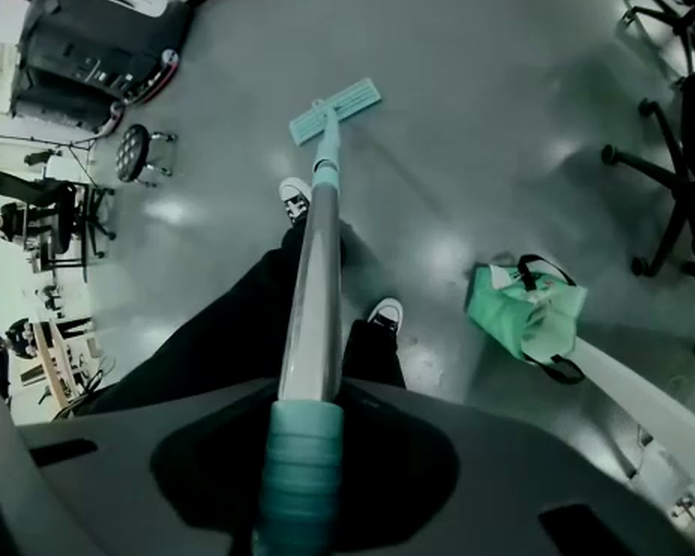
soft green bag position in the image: (521, 311)
